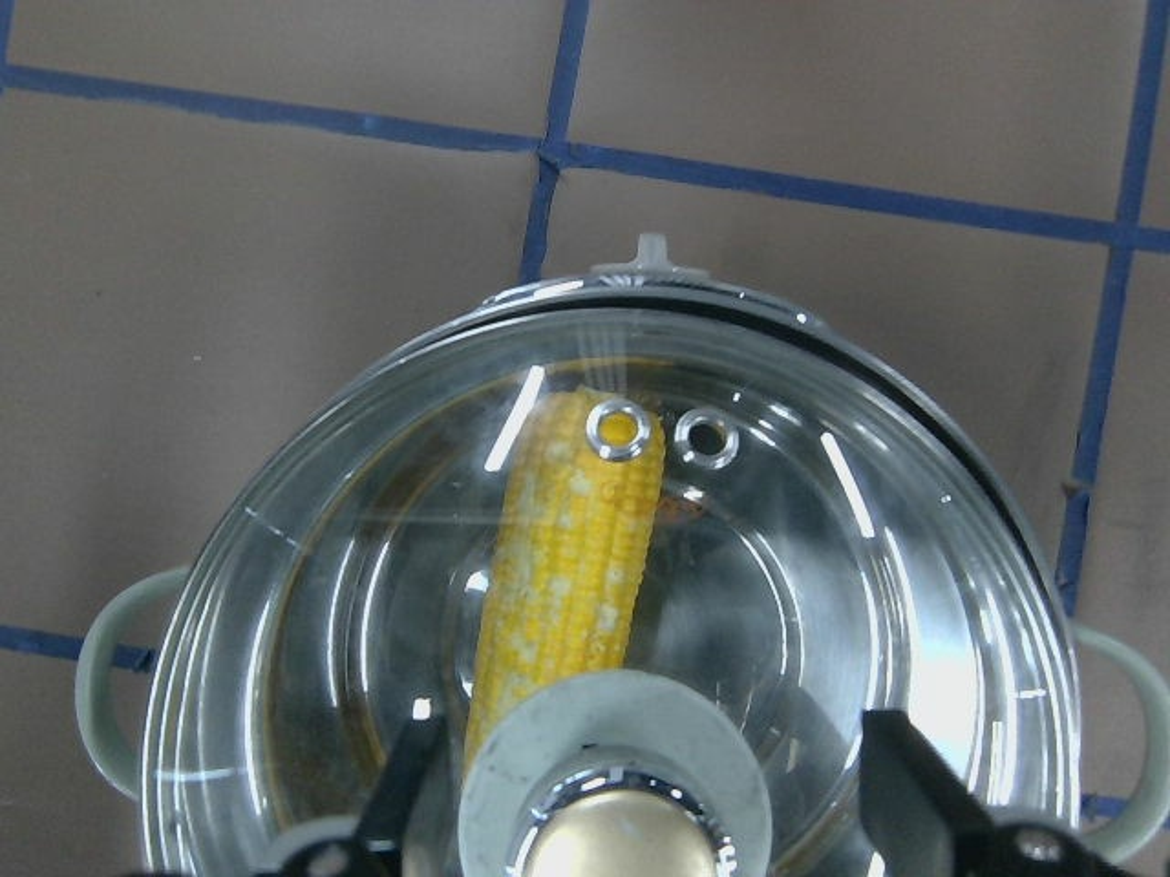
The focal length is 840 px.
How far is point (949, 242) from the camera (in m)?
0.35
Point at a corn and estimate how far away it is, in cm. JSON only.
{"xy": [578, 510], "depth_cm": 25.8}
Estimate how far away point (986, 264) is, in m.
0.35
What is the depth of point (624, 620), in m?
0.27
